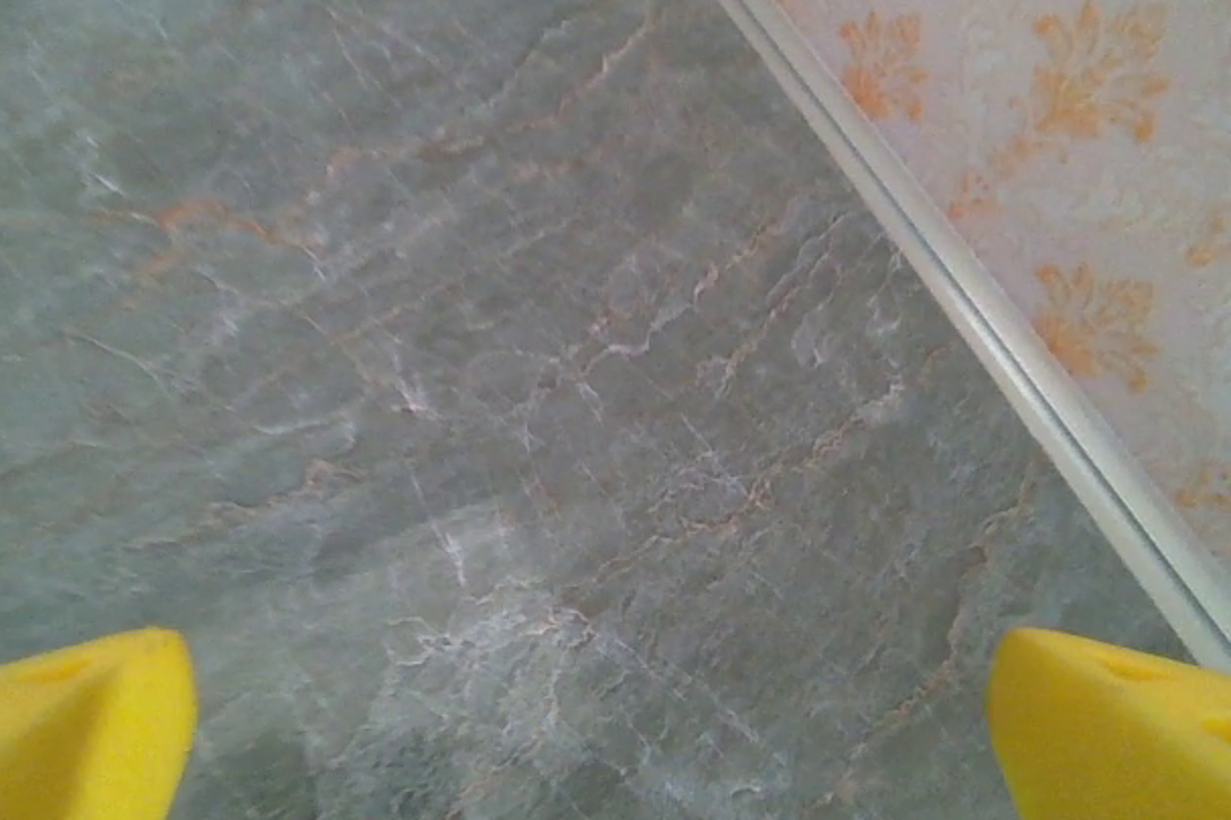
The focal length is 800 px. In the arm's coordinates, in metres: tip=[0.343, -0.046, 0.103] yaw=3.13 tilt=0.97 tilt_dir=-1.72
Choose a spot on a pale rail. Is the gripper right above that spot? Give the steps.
Pale rail: pixel (927, 277)
Where the gripper would land: (514, 730)
Offset right in the image ≈ 0.134 m
Offset up in the image ≈ 0.142 m
Image right, in the arm's axes = (cos(yaw), sin(yaw)) = (cos(3.13), sin(3.13)) = (-1.000, 0.012)
Image up, in the arm's axes = (-sin(yaw), cos(yaw)) = (-0.012, -1.000)
Move = offset right × image right + offset up × image up = 0.134 × (-1.000, 0.012) + 0.142 × (-0.012, -1.000) = (-0.136, -0.140) m
Target = tip + move = (0.343, -0.046) + (-0.136, -0.140) = (0.207, -0.186) m
Length of the move = √((-0.136)² + (-0.140)²) = 0.195 m
Lined up (within 0.02 m)? 0.195 ≥ 0.02, so no
